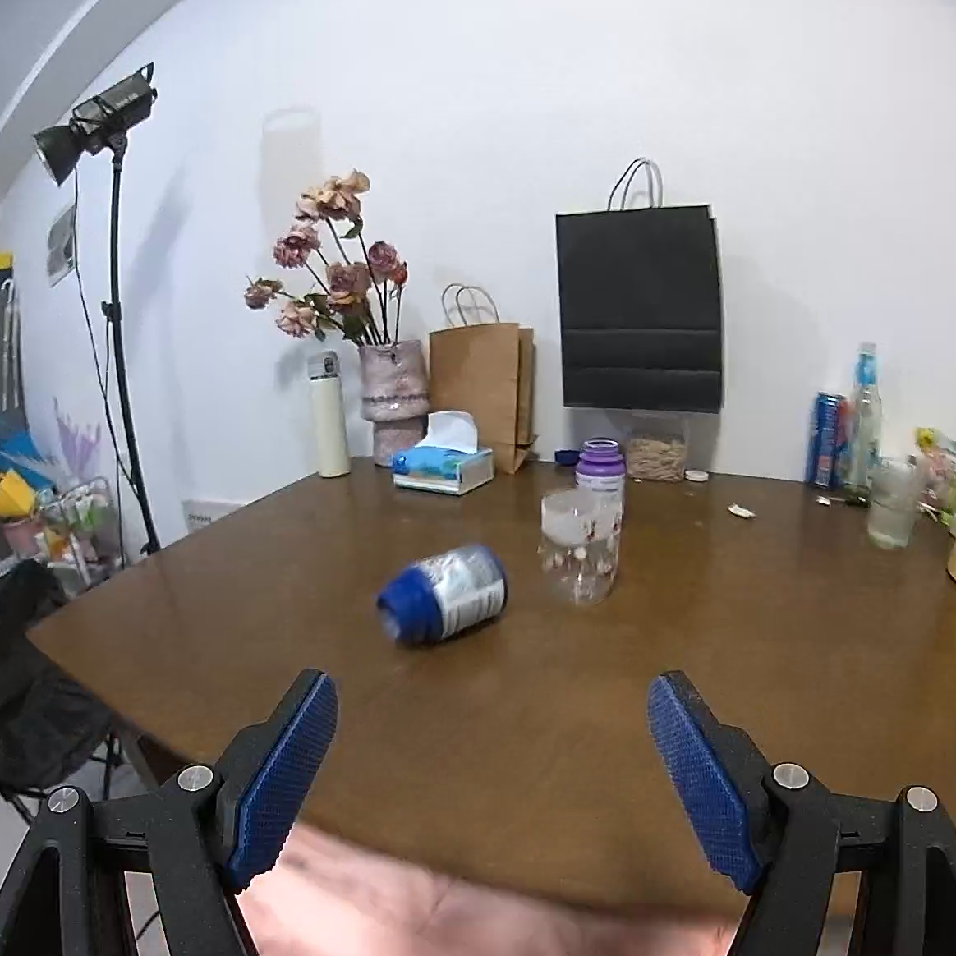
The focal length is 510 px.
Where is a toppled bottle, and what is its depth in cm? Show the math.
Position in the image: (447, 594)
Edge pixels: (427, 557), (458, 635)
Apparent span = sqrt((458 - 427)^2 + (635 - 557)^2) = 84 px
True span: about 6.7 cm
Depth = focal length * true span / apparent span = 510 * 6.7 / 84 = 40.7 cm
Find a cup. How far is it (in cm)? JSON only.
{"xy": [580, 547], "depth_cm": 42.3}
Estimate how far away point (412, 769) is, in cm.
28.1
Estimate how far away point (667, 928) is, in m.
0.191
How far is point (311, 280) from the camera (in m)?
0.982
